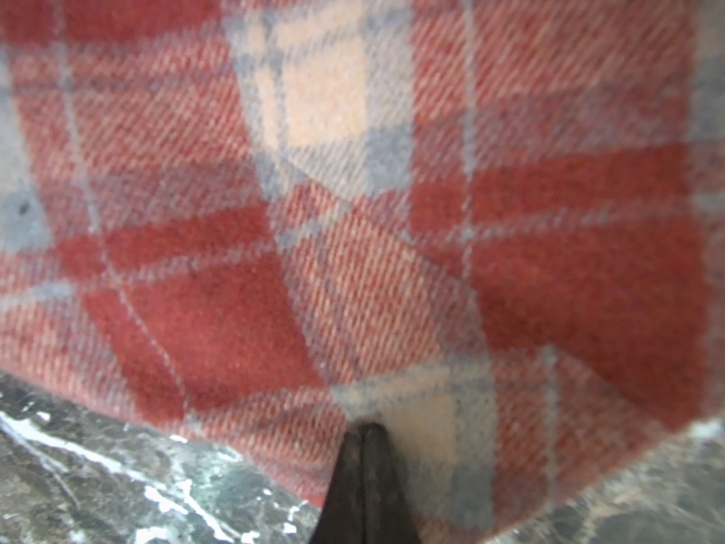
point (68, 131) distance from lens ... 72 mm
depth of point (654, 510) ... 103 mm
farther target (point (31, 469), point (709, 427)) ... point (31, 469)
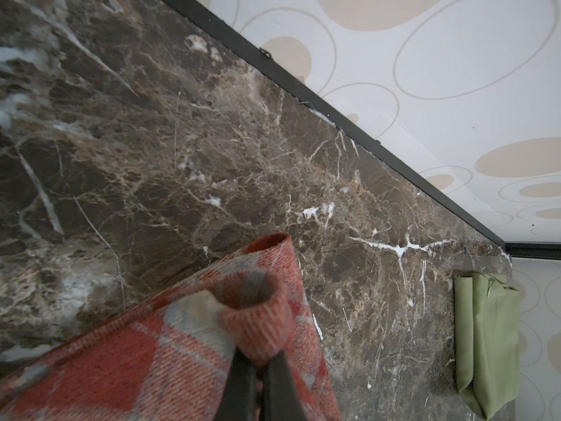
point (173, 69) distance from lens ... 157 mm
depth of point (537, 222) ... 526 mm
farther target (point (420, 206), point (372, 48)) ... point (420, 206)
